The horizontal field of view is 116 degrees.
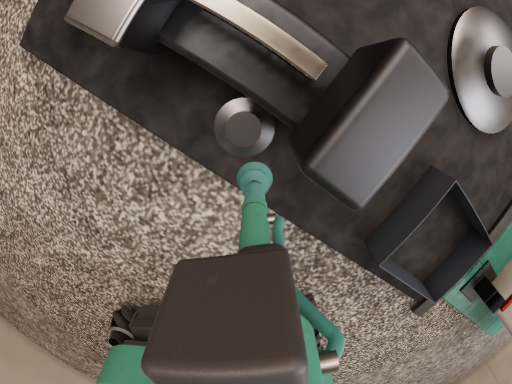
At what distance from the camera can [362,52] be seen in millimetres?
224

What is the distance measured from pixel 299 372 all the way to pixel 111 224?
0.52m

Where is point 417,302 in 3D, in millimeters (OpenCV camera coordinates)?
(465, 318, 573)

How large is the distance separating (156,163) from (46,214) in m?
0.35

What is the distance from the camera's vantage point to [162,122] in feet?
1.19

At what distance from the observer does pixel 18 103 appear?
1.121 ft

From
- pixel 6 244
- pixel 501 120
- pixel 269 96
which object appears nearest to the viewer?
pixel 269 96

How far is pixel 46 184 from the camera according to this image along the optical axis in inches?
16.54

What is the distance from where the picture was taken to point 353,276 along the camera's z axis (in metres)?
0.51

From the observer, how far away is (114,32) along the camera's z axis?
0.18 m

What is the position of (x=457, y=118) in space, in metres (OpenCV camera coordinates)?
(0.377, -0.137, 0.351)

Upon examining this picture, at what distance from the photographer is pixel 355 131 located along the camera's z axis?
19.1cm

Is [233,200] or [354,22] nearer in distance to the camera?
[354,22]

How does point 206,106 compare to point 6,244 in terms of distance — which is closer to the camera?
point 206,106

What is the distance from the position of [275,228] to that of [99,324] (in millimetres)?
809

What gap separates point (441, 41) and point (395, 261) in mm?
454

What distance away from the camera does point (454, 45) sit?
0.929ft

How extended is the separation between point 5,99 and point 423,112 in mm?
736

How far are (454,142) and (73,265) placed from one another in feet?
2.99

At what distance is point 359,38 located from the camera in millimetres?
308

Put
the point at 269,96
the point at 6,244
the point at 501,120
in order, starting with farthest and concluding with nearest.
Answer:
the point at 6,244, the point at 501,120, the point at 269,96

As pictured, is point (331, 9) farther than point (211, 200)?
No

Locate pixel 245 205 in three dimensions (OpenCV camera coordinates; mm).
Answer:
(-7, 9, 169)
